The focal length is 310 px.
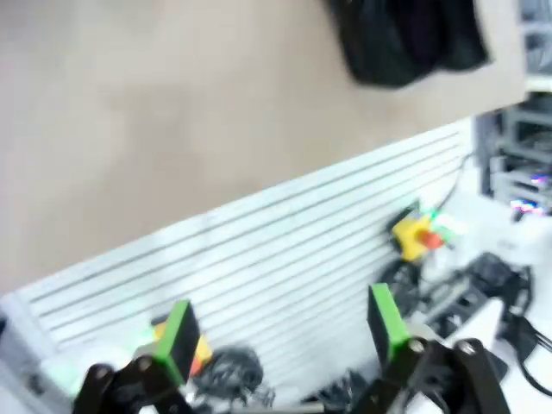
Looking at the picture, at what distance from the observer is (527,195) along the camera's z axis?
1.95m

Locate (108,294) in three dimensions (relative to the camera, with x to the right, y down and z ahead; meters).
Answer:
(-0.267, 0.129, 0.429)

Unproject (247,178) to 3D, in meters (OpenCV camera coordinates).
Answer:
(-0.033, -0.035, 0.325)

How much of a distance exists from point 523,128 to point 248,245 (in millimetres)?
2525

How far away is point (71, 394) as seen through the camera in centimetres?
42.6

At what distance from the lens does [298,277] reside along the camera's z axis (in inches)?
22.57

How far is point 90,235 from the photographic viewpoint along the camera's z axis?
0.27 meters

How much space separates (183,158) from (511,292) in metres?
2.73

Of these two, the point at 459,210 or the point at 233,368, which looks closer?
the point at 233,368

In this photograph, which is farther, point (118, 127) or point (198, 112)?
point (198, 112)

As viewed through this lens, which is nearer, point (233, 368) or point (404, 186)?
point (233, 368)

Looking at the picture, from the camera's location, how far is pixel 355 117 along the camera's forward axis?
0.36m

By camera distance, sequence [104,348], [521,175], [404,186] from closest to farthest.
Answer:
[104,348] < [404,186] < [521,175]

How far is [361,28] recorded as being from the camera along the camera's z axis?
27.1 centimetres

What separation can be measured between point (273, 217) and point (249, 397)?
382mm

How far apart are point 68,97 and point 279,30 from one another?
21.9 centimetres

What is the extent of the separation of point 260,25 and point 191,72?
0.284ft

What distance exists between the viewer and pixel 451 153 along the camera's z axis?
2.166ft

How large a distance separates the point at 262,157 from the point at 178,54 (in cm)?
13.6

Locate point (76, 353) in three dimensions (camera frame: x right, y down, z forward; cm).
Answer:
(-35.0, 24.4, 42.3)

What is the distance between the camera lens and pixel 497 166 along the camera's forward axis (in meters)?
2.08

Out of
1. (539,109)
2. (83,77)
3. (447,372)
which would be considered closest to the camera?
(447,372)

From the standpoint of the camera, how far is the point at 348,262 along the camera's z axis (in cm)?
61.5
